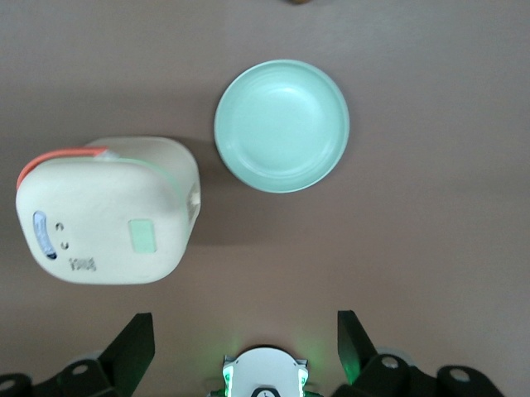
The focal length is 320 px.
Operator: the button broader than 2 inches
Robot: No.
